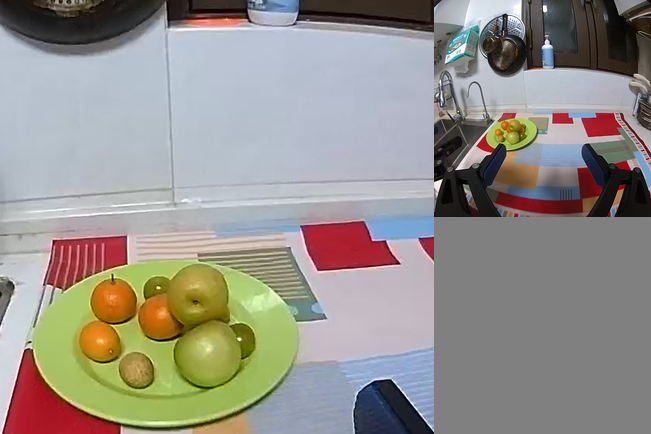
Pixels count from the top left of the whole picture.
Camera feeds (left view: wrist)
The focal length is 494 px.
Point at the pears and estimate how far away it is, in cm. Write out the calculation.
Position in the image: (208, 353)
Edges: (179, 371), (239, 341)
Span in the image = sqrt((239 - 179)^2 + (371 - 341)^2) = 67 px
Physical span ≈ 5.0 cm
Distance from the camera = focal length * physical span / span in the image = 494 * 5.0 / 67 = 36.9 cm
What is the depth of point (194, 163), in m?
0.57
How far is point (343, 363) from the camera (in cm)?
38.5
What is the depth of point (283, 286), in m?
0.49
